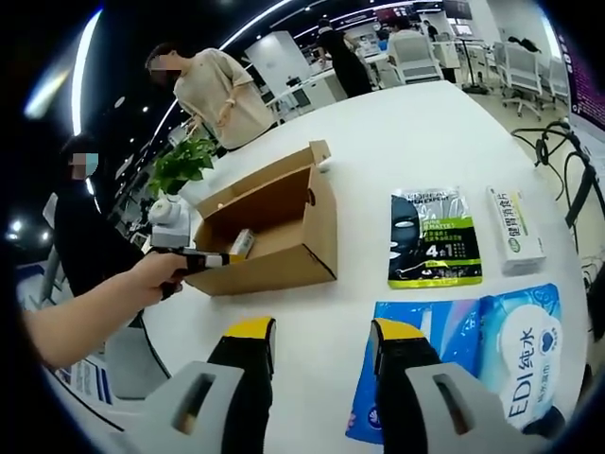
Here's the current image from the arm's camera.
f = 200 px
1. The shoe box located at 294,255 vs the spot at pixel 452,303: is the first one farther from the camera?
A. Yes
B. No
A
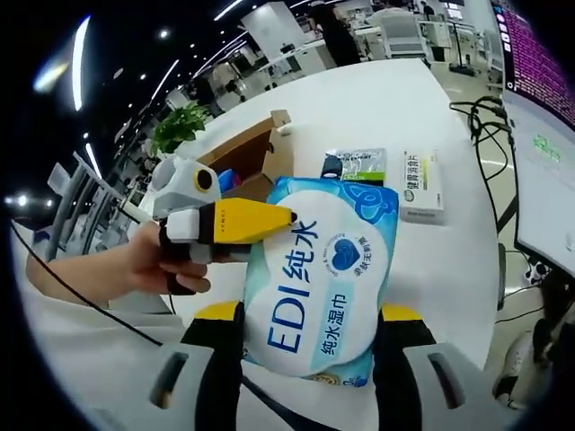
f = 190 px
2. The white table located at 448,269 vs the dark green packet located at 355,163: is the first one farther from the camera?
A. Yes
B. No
B
